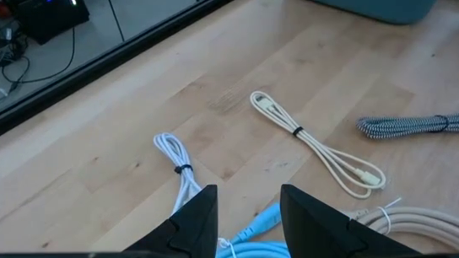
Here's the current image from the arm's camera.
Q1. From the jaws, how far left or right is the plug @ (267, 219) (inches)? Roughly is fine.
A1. 1 in to the right

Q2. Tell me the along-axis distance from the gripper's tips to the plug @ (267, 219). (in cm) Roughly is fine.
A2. approx. 11 cm

